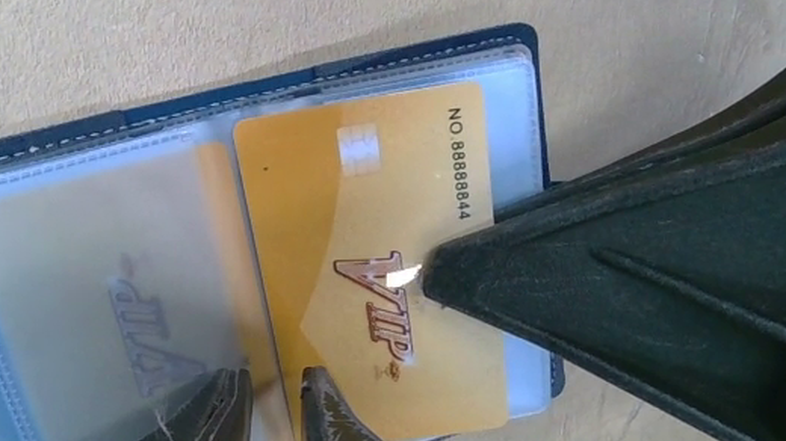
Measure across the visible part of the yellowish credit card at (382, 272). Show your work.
True span ≈ 8.1 cm
Endpoints: (356, 100), (408, 439)
Span in pixels = √((408 − 356)² + (439 − 100)²) = 343 px
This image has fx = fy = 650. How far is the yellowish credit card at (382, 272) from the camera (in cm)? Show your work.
Distance = focal length × true span / span in pixels = 650 × 8.1 / 343 = 15.3 cm
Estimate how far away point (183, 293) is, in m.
0.14
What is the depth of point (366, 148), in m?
0.14
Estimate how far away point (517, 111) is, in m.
0.14
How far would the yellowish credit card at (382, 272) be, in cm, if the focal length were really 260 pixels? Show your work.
Distance = focal length × true span / span in pixels = 260 × 8.1 / 343 = 6.1 cm
